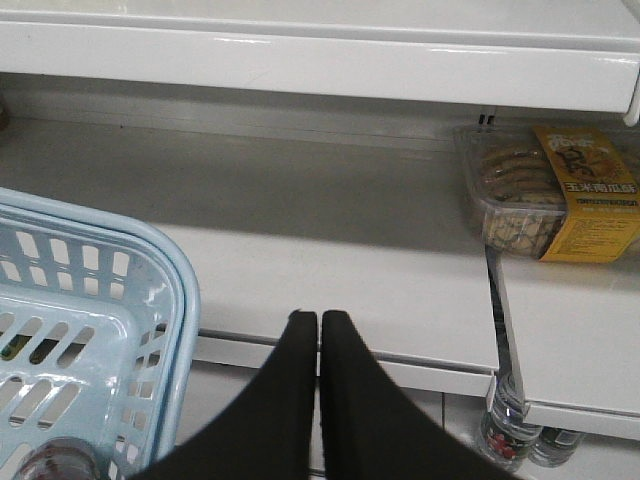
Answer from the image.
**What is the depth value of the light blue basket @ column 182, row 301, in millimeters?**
252 mm

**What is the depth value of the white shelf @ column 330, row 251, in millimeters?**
552 mm

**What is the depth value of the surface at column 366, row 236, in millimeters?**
569 mm

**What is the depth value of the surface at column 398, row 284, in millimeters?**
514 mm

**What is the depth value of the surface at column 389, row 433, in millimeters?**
68 mm

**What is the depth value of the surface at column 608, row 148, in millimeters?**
523 mm

